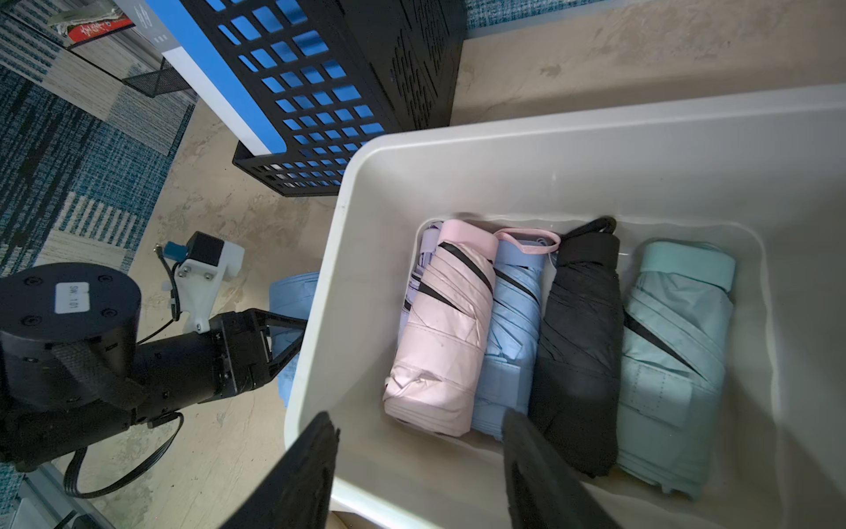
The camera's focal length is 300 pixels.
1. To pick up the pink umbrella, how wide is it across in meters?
0.062
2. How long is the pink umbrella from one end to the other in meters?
0.154
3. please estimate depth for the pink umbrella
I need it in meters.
0.221
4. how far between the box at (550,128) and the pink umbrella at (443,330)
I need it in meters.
0.142
